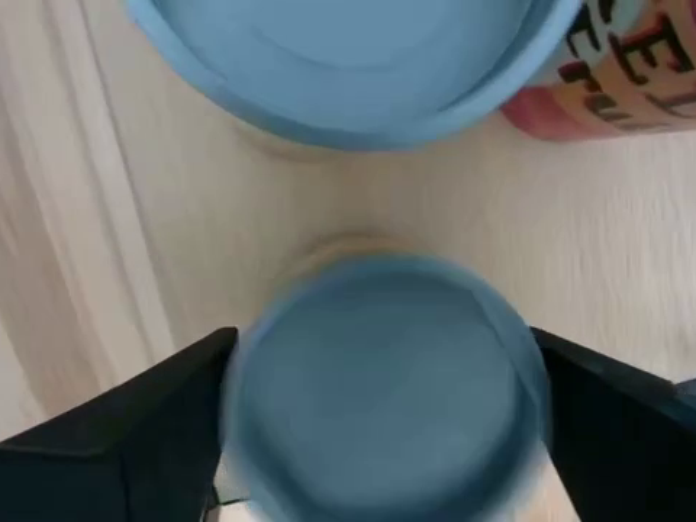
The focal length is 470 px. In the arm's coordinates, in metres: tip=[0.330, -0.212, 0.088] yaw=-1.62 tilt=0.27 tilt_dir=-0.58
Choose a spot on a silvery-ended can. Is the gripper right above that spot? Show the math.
Silvery-ended can: pixel (664, 65)
Spot straight below the gripper: (384, 343)
Error right in the picture ≈ 0.046 m
Error up in the picture ≈ 0.058 m
Picture right, in the arm's axes = (cos(yaw), sin(yaw)) = (cos(-1.62), sin(-1.62)) = (-0.049, -0.999)
Picture up, in the arm's axes = (-sin(yaw), cos(yaw)) = (0.999, -0.049)
Move = error right · picture right + error up · picture up = 0.046 · (-0.049, -0.999) + 0.058 · (0.999, -0.049) = (0.056, -0.049) m
Target = tip + move = (0.330, -0.212) + (0.056, -0.049) = (0.386, -0.261) m
Length of the move = √(0.056² + (-0.049)²) = 0.074 m
Lined up (within 0.02 m)? 0.074 ≥ 0.02, so no
